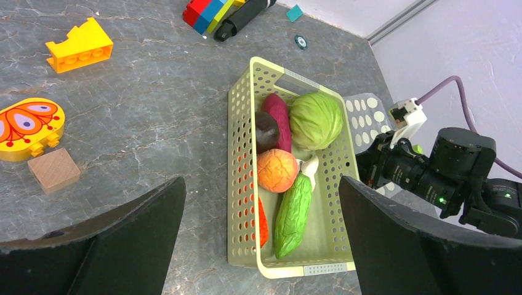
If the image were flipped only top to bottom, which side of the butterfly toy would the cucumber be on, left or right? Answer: right
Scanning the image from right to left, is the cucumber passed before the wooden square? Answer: yes
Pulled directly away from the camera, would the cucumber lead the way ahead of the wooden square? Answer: yes
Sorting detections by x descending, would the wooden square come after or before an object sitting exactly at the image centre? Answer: after
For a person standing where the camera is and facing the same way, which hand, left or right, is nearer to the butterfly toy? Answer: left
